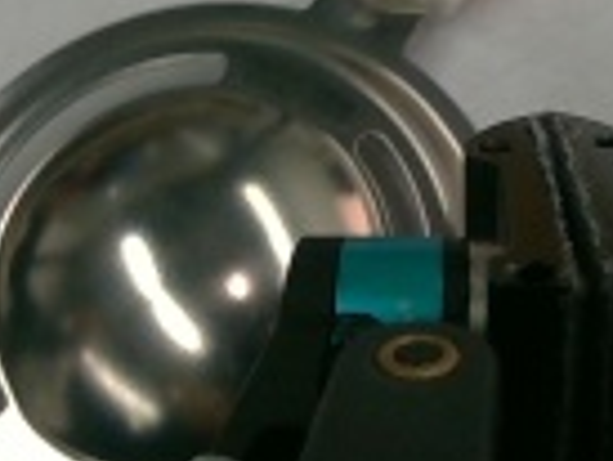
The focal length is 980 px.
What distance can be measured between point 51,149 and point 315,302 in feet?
0.211

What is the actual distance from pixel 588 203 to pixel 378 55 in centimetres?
5.2

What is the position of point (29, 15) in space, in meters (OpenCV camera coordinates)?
(-0.040, -0.032, 0.149)

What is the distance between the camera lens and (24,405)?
0.402 feet

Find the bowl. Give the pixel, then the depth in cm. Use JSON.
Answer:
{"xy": [136, 266], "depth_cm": 12.3}

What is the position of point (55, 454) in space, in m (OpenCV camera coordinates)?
(-0.027, 0.025, 0.116)

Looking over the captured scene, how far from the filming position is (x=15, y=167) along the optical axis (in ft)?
0.443

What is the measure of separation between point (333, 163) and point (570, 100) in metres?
0.034

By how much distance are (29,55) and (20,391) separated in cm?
5.0

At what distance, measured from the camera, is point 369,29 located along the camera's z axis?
129mm

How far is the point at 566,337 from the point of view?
73mm

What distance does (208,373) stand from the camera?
10.1cm

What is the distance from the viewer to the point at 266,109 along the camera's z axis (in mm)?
125

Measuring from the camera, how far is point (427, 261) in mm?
83

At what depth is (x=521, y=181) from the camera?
0.276ft
